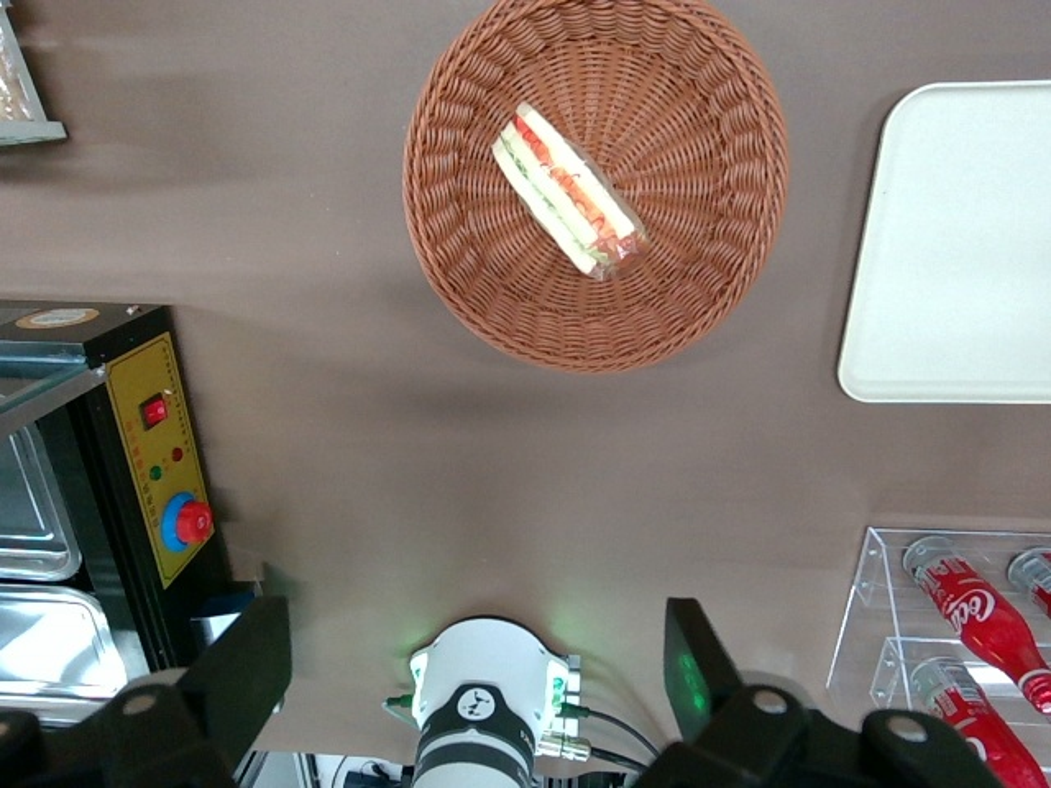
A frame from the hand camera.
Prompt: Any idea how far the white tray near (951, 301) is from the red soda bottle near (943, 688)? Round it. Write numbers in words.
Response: Thirty-five centimetres

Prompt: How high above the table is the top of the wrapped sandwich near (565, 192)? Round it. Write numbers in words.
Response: Thirteen centimetres

